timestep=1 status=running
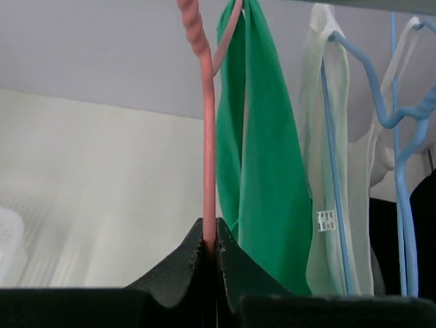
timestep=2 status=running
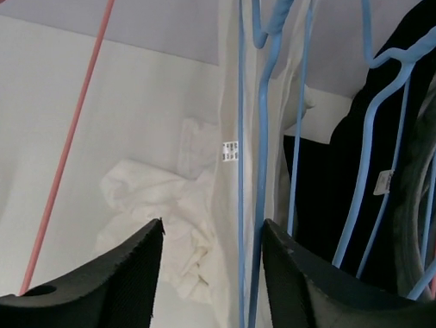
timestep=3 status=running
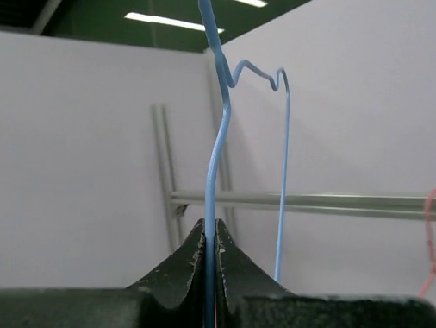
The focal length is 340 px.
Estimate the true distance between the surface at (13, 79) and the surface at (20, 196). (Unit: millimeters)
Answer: 255
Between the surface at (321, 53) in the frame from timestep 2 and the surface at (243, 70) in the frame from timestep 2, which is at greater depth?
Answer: surface at (321, 53) in the frame from timestep 2
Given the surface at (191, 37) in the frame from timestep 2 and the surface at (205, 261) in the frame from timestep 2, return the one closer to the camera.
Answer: surface at (205, 261) in the frame from timestep 2
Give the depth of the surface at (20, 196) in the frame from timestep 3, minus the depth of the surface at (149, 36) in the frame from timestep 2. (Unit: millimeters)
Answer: 141
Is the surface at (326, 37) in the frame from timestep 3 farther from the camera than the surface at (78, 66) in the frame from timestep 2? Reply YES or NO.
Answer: YES.
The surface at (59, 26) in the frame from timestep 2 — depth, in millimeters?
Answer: 612
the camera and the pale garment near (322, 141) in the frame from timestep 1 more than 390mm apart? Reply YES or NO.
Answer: NO.
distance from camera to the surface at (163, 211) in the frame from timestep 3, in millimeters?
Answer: 962
